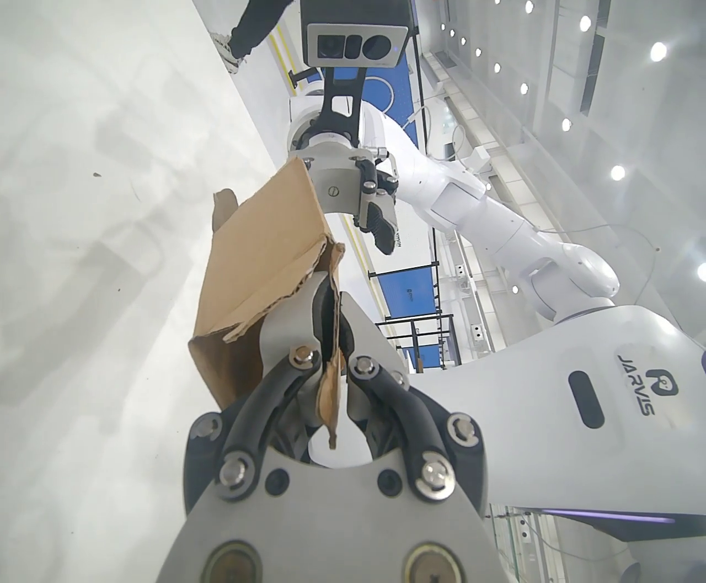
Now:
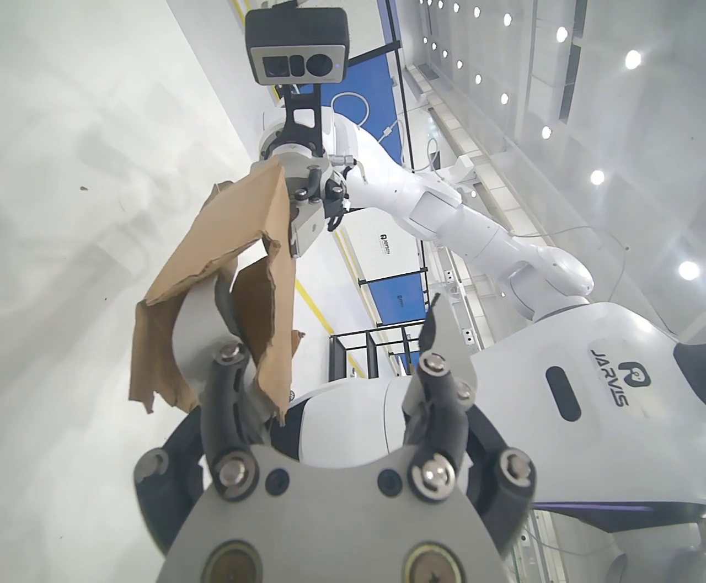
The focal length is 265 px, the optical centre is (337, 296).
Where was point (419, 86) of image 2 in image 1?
[435, 75]
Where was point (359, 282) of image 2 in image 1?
[369, 275]
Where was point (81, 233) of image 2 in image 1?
[98, 225]
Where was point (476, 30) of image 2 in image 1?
[497, 17]
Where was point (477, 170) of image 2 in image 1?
[493, 162]
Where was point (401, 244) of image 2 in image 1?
[413, 236]
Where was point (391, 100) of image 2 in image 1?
[408, 87]
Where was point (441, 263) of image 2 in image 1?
[452, 257]
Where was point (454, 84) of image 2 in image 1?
[472, 72]
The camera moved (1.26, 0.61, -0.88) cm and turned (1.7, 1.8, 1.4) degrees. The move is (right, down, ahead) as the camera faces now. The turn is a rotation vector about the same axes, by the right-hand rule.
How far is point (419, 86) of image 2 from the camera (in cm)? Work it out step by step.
Match in image 1: (435, 75)
Lens distortion: too large to triangulate
Depth ≈ 566.1 cm
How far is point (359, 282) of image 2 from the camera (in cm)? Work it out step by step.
Match in image 1: (369, 275)
Lens distortion: small
Corrected for the turn = (369, 275) rotated by (-1.7, -1.8, -1.4) degrees = (360, 282)
Disparity in x = 360 - 359 = 1 px, too small to triangulate
Depth ≈ 400.4 cm
